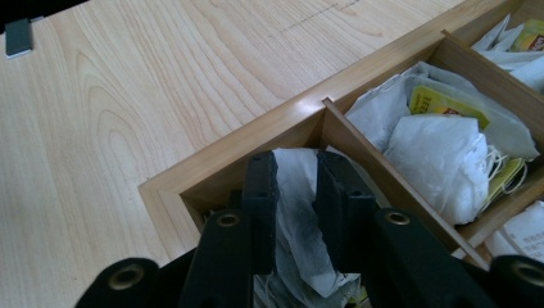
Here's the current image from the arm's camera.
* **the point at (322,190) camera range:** 8.5 cm.
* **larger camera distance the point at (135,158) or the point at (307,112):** The point at (135,158).
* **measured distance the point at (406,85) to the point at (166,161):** 15.1 cm.
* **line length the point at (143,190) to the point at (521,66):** 18.3 cm.
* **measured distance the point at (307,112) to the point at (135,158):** 13.6 cm.
